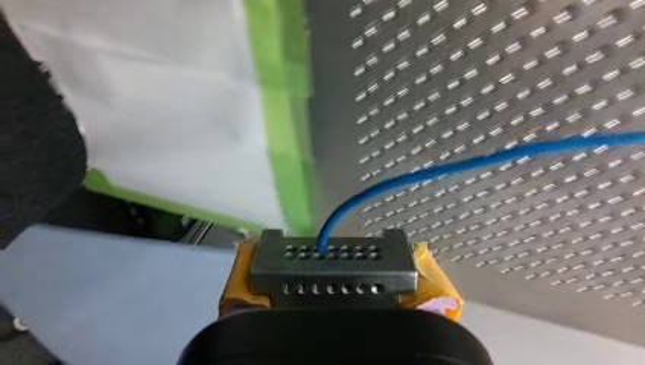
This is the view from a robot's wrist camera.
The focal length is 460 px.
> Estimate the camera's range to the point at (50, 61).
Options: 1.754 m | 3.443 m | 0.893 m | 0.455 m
0.455 m
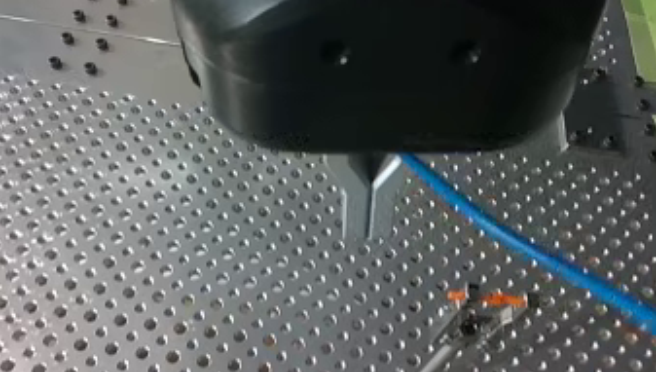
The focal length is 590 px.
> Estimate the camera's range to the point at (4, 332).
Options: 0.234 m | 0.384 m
0.384 m
